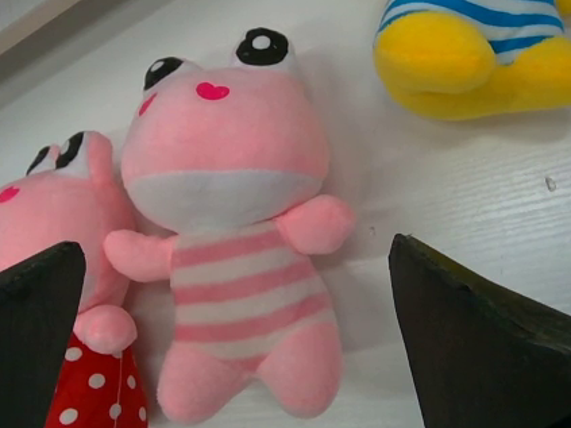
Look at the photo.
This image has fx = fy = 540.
sideways move to the blue-striped yellow toy located at 471,43 (m): 0.093 to the right
gripper approach offset of the blue-striped yellow toy located at 471,43 (m): 0.098
the pink-striped pink toy located at 226,154 forward separation from the fingertips along the tool axis (m): 0.083
the pink-striped pink toy located at 226,154 left-right offset from the fingertips (m): 0.007 to the left
